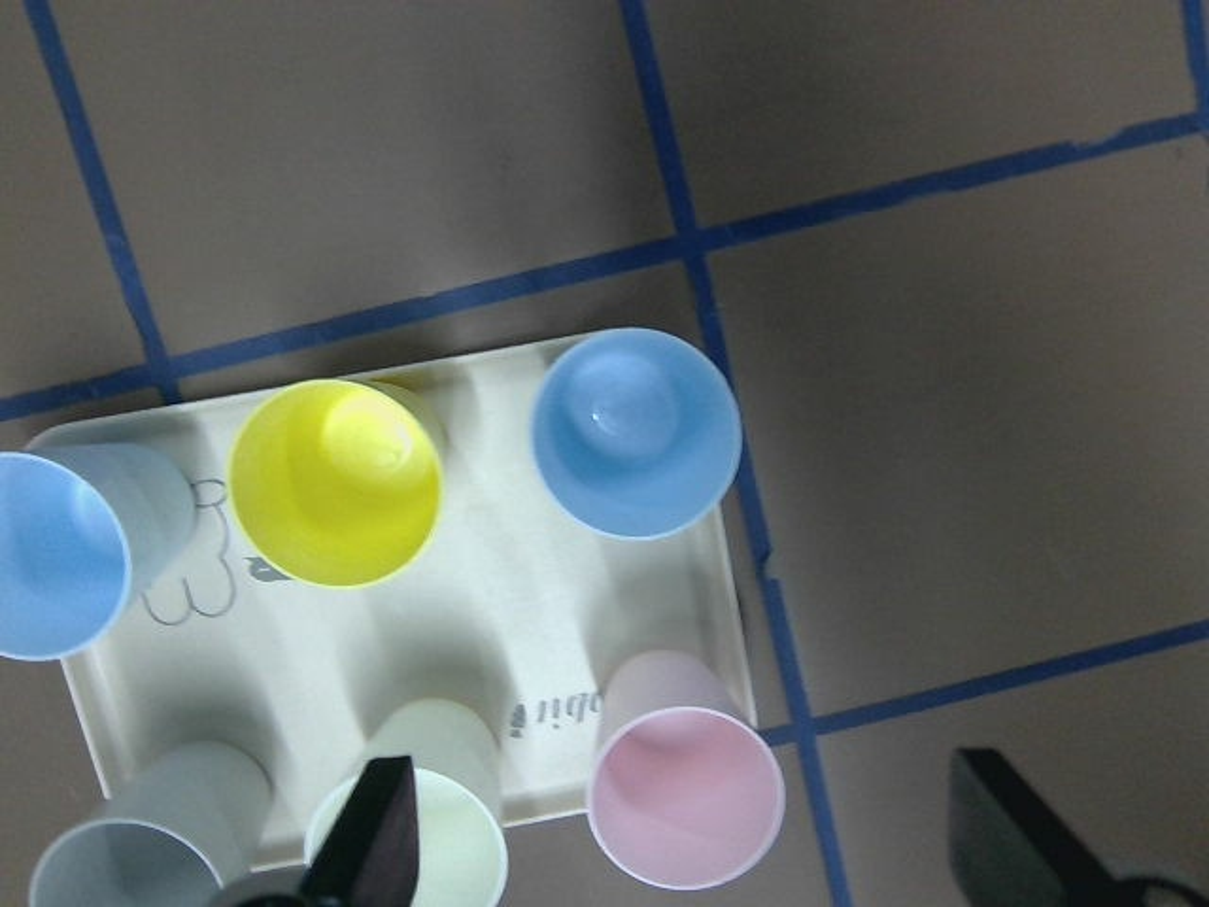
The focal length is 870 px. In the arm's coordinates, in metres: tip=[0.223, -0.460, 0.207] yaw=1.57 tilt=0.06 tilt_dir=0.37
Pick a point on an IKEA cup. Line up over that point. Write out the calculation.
IKEA cup: at (65, 565)
Where the gripper would land: (635, 548)
Offset right in the image ~ -0.212 m
Offset up in the image ~ -0.008 m
Image right, in the arm's axes = (cos(yaw), sin(yaw)) = (cos(1.57), sin(1.57)) = (0.001, 1.000)
Image up, in the arm's axes = (-sin(yaw), cos(yaw)) = (-1.000, 0.001)
Move = offset right * image right + offset up * image up = -0.212 * (0.001, 1.000) + (-0.008) * (-1.000, 0.001) = (0.008, -0.212) m
New position = tip + move = (0.223, -0.460) + (0.008, -0.212) = (0.231, -0.672) m
Distance to move = sqrt(0.008**2 + (-0.212)**2) = 0.212 m
Lined up to begin with (within 0.02 m)? 0.212 >= 0.02, so no
